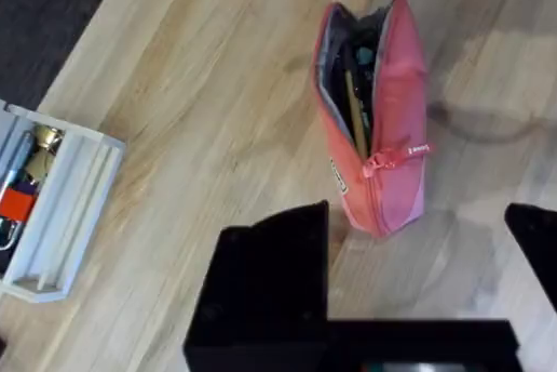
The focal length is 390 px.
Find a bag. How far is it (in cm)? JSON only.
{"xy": [389, 134], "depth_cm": 34.4}
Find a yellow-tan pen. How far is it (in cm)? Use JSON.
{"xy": [357, 111], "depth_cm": 39.5}
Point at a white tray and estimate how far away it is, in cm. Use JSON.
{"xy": [41, 221], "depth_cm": 41.7}
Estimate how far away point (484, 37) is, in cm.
43.7
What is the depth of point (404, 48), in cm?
36.5
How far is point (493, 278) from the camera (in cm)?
39.3
